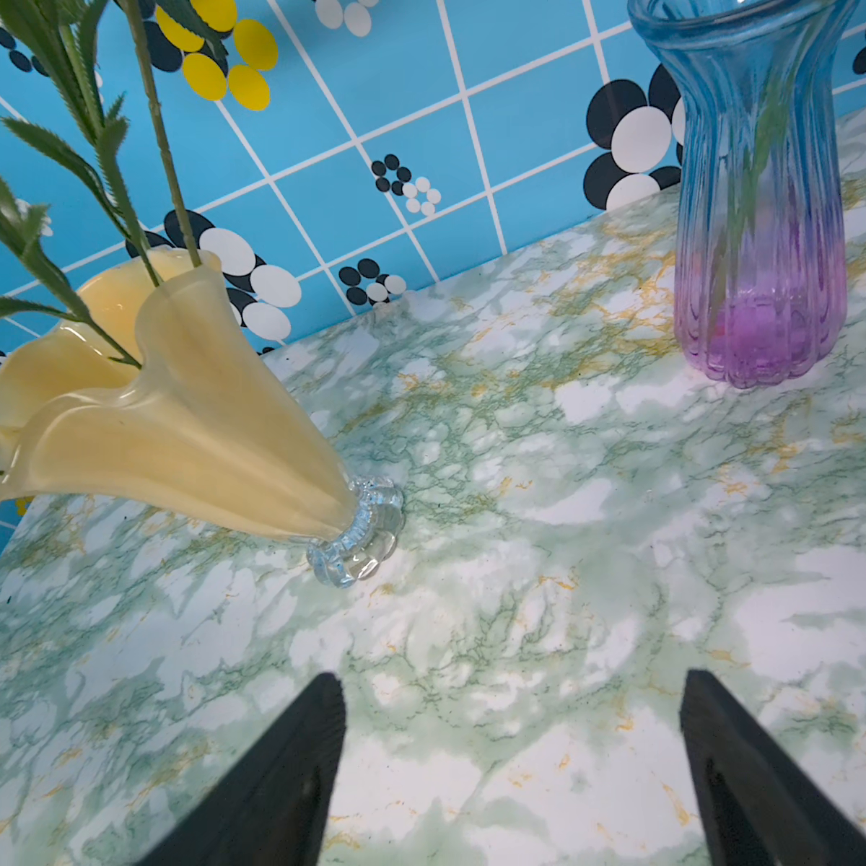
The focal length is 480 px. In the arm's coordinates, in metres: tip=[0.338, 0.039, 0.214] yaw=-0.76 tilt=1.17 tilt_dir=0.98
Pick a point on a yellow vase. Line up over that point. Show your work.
Yellow vase: pixel (186, 434)
Where the gripper would land: (649, 785)
Gap right in the image ≈ -0.178 m
Gap up in the image ≈ 0.125 m
Image right, in the arm's axes = (cos(yaw), sin(yaw)) = (cos(-0.76), sin(-0.76)) = (0.725, -0.689)
Image up, in the arm's axes = (-sin(yaw), cos(yaw)) = (0.689, 0.725)
Move = gap right × image right + gap up × image up = -0.178 × (0.725, -0.689) + 0.125 × (0.689, 0.725) = (-0.043, 0.213) m
Target = tip + move = (0.338, 0.039) + (-0.043, 0.213) = (0.295, 0.252) m
Length of the move = √((-0.043)² + 0.213²) = 0.217 m
Lined up to begin with (within 0.02 m)? 0.217 ≥ 0.02, so no
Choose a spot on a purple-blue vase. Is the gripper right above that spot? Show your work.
Purple-blue vase: pixel (744, 55)
Where the gripper would land: (649, 785)
Gap right in the image ≈ 0.109 m
Gap up in the image ≈ 0.225 m
Image right, in the arm's axes = (cos(yaw), sin(yaw)) = (cos(-0.76), sin(-0.76)) = (0.725, -0.689)
Image up, in the arm's axes = (-sin(yaw), cos(yaw)) = (0.689, 0.725)
Move = gap right × image right + gap up × image up = 0.109 × (0.725, -0.689) + 0.225 × (0.689, 0.725) = (0.234, 0.088) m
Target = tip + move = (0.338, 0.039) + (0.234, 0.088) = (0.572, 0.127) m
Length of the move = √(0.234² + 0.088²) = 0.250 m
Lined up (within 0.02 m)? 0.250 ≥ 0.02, so no
